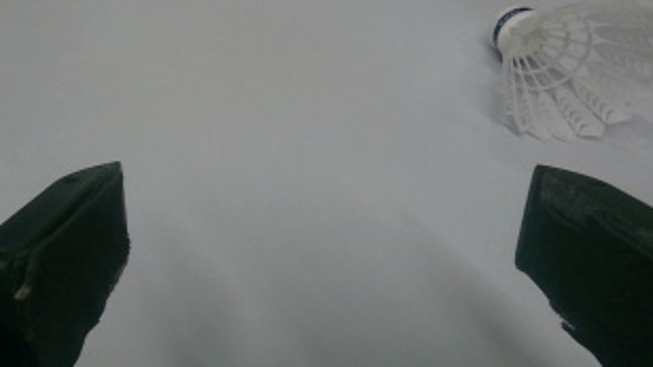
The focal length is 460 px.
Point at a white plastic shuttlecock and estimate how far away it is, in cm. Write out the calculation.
Position in the image: (594, 41)
Endpoints: (578, 5), (587, 134)
Span in the image = sqrt((587 - 578)^2 + (134 - 5)^2) = 129 px
True span ≈ 5.7 cm
Depth = focal length * true span / span in the image = 460 * 5.7 / 129 = 20.3 cm
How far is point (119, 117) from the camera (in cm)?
20.5
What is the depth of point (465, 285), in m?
0.155
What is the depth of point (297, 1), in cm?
28.0
